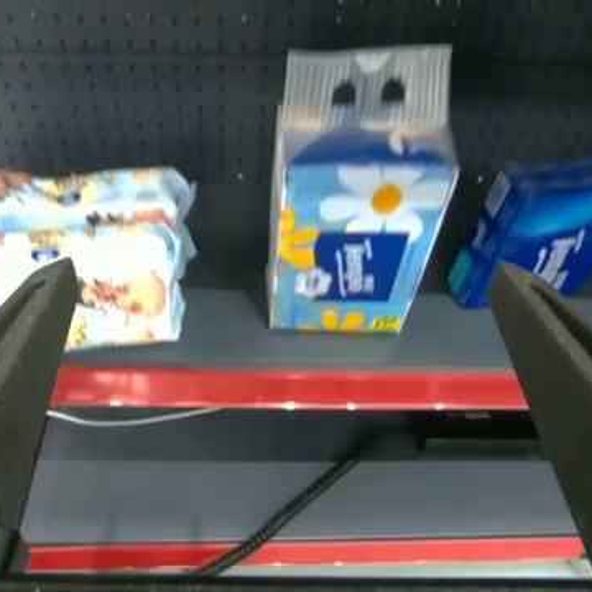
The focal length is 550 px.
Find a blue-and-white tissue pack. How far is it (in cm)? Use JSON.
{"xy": [364, 196], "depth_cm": 42.6}
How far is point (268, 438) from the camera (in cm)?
91.3
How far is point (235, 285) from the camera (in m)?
0.600
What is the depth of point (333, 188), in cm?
42.1
